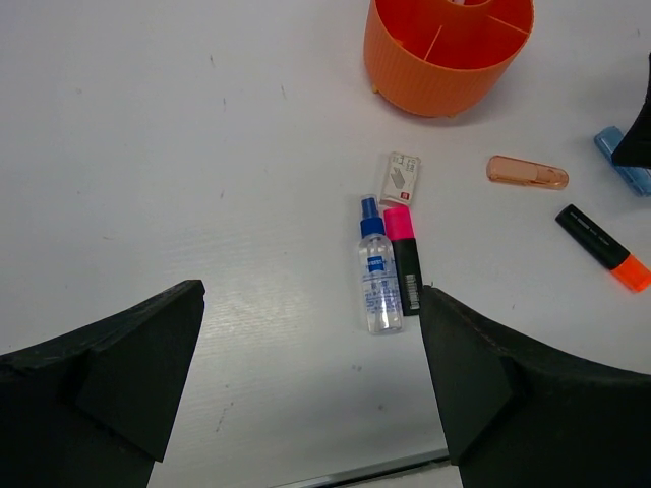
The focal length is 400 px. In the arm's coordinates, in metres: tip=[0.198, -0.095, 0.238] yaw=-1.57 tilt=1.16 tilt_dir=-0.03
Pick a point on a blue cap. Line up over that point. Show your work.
Blue cap: at (371, 224)
Spot straight below the gripper: (300, 332)
Gap right in the image ≈ 0.064 m
Gap up in the image ≈ 0.099 m
Image right, in the arm's axes = (cos(yaw), sin(yaw)) = (cos(-1.57), sin(-1.57)) = (0.001, -1.000)
Image up, in the arm's axes = (-sin(yaw), cos(yaw)) = (1.000, 0.001)
Move = gap right * image right + gap up * image up = 0.064 * (0.001, -1.000) + 0.099 * (1.000, 0.001) = (0.099, -0.064) m
Target = tip + move = (0.198, -0.095) + (0.099, -0.064) = (0.297, -0.159) m
Distance to move = sqrt(0.099^2 + (-0.064)^2) = 0.118 m
Lined up before the move (within 0.02 m)? 0.118 >= 0.02, so no
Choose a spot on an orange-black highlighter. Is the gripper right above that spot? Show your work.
Orange-black highlighter: at (613, 256)
Spot straight below the gripper: (300, 332)
Gap right in the image ≈ 0.306 m
Gap up in the image ≈ 0.074 m
Image right, in the arm's axes = (cos(yaw), sin(yaw)) = (cos(-1.57), sin(-1.57)) = (0.001, -1.000)
Image up, in the arm's axes = (-sin(yaw), cos(yaw)) = (1.000, 0.001)
Move = gap right * image right + gap up * image up = 0.306 * (0.001, -1.000) + 0.074 * (1.000, 0.001) = (0.074, -0.306) m
Target = tip + move = (0.198, -0.095) + (0.074, -0.306) = (0.272, -0.401) m
Distance to move = sqrt(0.074^2 + (-0.306)^2) = 0.315 m
Lined up (within 0.02 m)? 0.315 >= 0.02, so no
